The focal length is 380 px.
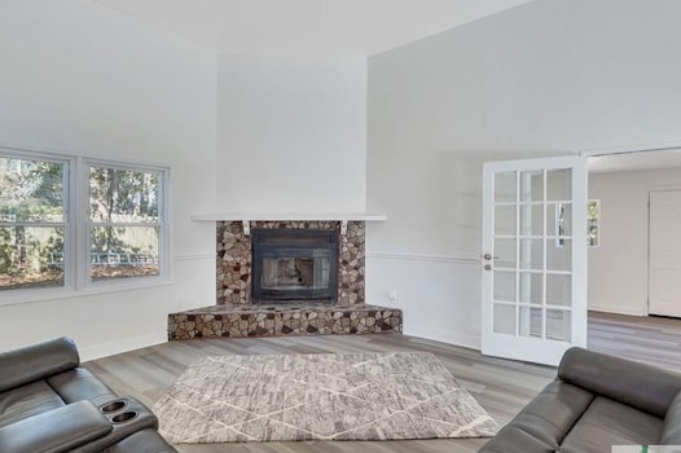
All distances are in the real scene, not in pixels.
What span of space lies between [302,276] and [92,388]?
10.8 ft

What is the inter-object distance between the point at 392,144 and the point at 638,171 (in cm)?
419

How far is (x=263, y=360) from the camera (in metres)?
3.70

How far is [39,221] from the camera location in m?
3.49

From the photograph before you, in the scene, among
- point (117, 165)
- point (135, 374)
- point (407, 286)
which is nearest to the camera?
point (135, 374)

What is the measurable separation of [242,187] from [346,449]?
343 centimetres

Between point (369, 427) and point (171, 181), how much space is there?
11.2 feet

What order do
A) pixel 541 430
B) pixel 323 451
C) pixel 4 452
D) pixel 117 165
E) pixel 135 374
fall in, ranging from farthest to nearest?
pixel 117 165 → pixel 135 374 → pixel 323 451 → pixel 541 430 → pixel 4 452

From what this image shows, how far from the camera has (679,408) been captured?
1600mm

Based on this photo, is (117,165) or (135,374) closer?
(135,374)

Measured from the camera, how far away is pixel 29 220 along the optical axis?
11.2 ft

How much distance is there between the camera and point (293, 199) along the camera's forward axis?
4972 millimetres

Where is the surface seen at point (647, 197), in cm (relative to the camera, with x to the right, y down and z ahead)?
(474, -45, 604)

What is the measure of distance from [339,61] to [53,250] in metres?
3.91

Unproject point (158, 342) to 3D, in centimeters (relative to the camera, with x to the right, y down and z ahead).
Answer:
(-204, 130, 422)

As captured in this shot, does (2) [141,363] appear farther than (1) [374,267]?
No

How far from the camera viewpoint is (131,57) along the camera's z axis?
159 inches

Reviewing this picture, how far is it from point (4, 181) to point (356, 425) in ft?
11.8

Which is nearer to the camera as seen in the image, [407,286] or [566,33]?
[566,33]

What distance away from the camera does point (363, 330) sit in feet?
15.3

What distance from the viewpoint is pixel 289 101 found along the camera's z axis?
4.94 m

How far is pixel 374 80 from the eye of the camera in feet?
16.4

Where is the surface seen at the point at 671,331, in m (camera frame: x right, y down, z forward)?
(4.22, 1.35, 5.01)
